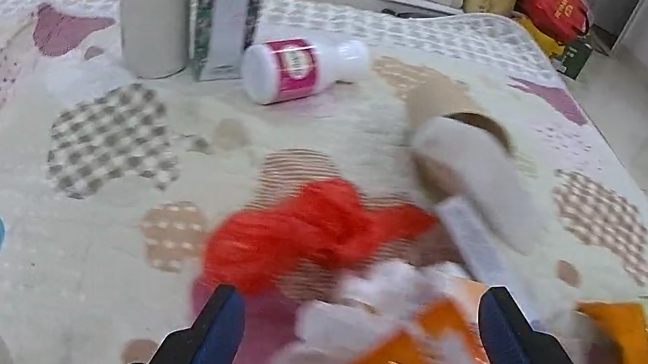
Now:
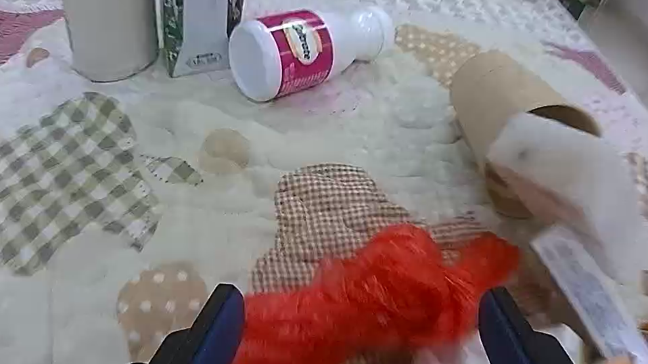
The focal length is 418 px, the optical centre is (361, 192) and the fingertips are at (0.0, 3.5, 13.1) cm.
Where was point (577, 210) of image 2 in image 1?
[462, 179]
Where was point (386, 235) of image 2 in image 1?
[325, 181]
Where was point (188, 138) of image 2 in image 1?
[205, 122]
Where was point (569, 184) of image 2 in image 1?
[456, 160]
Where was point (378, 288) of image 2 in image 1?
[313, 207]
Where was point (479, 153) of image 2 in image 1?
[417, 151]
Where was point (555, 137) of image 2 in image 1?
[454, 130]
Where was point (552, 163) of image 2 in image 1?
[448, 146]
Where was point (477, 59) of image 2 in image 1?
[427, 83]
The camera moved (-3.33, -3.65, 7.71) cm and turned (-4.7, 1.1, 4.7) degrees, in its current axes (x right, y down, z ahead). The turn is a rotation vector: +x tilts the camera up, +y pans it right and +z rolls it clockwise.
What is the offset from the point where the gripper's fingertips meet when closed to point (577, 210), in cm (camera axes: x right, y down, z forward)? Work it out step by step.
Match in image 1: (462, 179)
Lens distortion: too large to triangulate
Depth by eye ~ 13.7 cm
Right of the camera ~ 7.9 cm
Down from the camera ~ 0.6 cm
Offset = (right, down, depth) - fingertips = (7.9, 0.6, 13.7) - (0.0, 3.5, 13.1) = (7.9, -2.9, 0.6) cm
Between the fingers? no
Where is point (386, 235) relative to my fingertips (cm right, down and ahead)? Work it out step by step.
Match in image 1: (325, 181)
Lens distortion: small
With the camera's turn undone = (325, 181) rotated by (4.7, -1.1, -4.7) degrees = (314, 150)
Disparity in y = 150 - 235 = -85 px
Pixels from centre = 150 - 192 = -42 px
Depth = (focal length * move down - pixels from centre * move ahead) / disparity = (418 * (-3.65) - (-42) * 7.71) / (-85) = (-1525.7 - (-323.82)) / (-85) = -1201.88 / (-85) = 14.1 cm
Right of the camera = (x - centre x) * depth / focal length = (386 - 361) * 14.1 / 418 = 0.8 cm
Down from the camera = (y - centre y) * depth / focal length = (235 - 192) * 14.1 / 418 = 1.5 cm
Offset = (right, down, depth) - fingertips = (0.8, 1.5, 14.1) - (0.0, 3.5, 13.1) = (0.8, -2.0, 1.0) cm
Between the fingers? no
